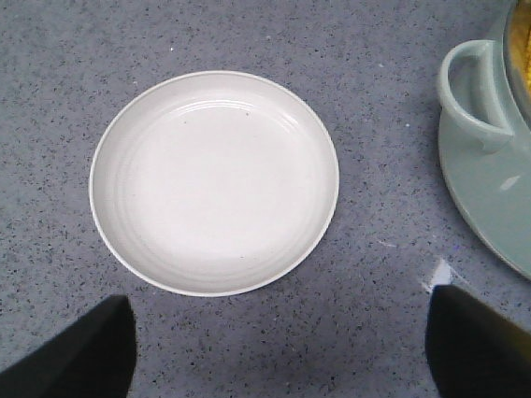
> Moving the pot located at x=516, y=187 horizontally to reach the white plate located at x=214, y=177: right or left?
left
> Does the white plate located at x=214, y=177 measure less than 300 mm in width?
Yep.
